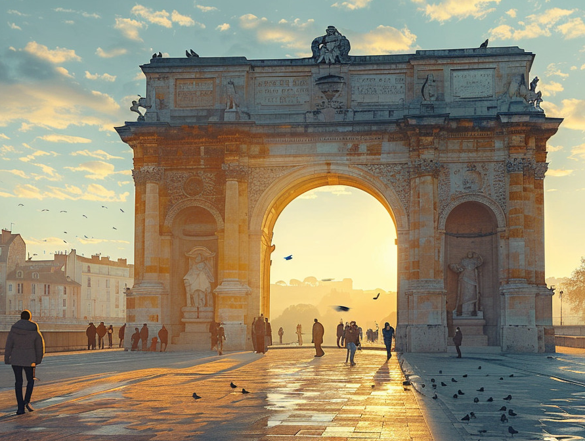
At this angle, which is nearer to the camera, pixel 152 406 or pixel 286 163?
pixel 152 406

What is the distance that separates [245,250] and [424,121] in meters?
10.1

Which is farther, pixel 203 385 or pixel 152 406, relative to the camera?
pixel 203 385

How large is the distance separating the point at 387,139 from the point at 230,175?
7.51 metres

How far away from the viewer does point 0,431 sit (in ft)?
28.8

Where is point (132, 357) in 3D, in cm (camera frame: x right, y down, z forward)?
(-604, 521, 2687)

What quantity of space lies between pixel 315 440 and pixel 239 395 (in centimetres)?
495

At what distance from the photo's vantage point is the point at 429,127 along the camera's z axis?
31.0 metres

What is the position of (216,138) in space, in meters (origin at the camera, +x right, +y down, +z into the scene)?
(-3.58, -3.88, 33.23)

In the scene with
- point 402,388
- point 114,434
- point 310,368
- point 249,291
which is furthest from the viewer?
point 249,291

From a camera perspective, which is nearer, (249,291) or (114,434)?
(114,434)

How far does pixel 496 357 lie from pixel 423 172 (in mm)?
9189

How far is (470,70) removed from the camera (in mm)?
32436

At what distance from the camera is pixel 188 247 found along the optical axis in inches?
1380

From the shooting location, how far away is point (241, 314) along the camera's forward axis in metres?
31.5

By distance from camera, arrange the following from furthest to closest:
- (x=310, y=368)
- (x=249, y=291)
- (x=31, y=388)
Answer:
(x=249, y=291), (x=310, y=368), (x=31, y=388)

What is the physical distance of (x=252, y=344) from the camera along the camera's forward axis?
3206 centimetres

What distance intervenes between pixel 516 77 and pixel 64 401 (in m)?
26.3

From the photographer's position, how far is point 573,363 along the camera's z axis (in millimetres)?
23271

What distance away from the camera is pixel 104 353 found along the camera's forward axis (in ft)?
102

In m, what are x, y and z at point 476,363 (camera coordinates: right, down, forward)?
(6.08, 4.72, 22.68)

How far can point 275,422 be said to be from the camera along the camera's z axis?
934 centimetres

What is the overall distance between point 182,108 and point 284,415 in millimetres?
26041
